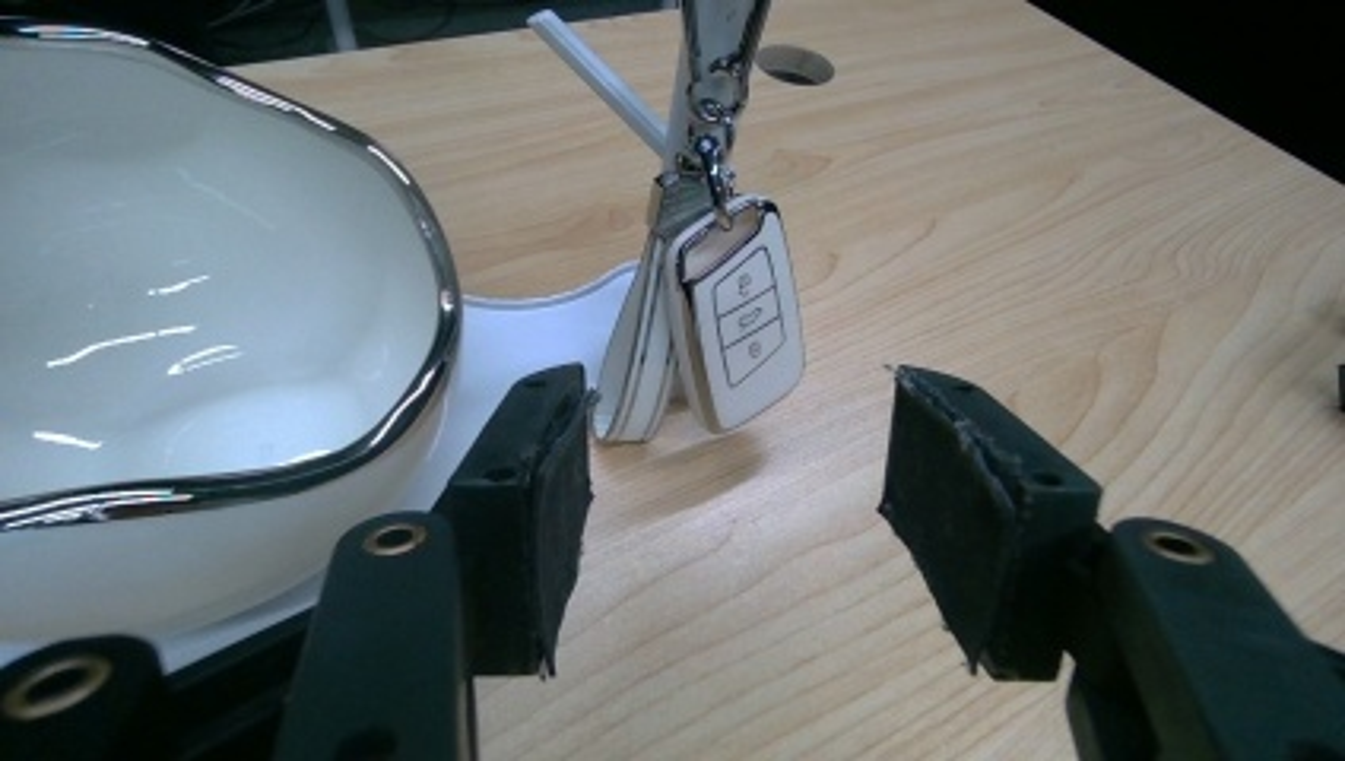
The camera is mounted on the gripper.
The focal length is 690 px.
Q1. With the wrist camera held in place, toward which side should the white bowl at column 229, row 318 be moved to centre it horizontally in the image?
A1. Right

Q2. in this photo, which way does the white car key fob have to slide to end up at the white bowl at column 229, row 318: right or left?
A2. Left

Q3. Is the white car key fob less broad than 50 mm? Return a boolean.
A3. True

